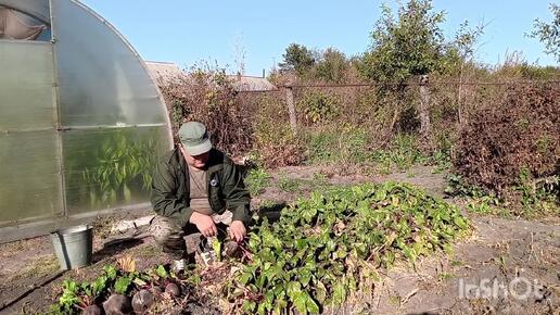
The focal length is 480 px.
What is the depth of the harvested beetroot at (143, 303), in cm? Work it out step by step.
Edge pixels: (134, 311), (152, 293)
True size ~ 18.4 cm
Apparent size = sqrt((152 - 134)**2 + (311 - 293)**2) = 25 px
Depth = focal length * true size / apparent size = 480 * 18.4 / 25 = 353.3 cm
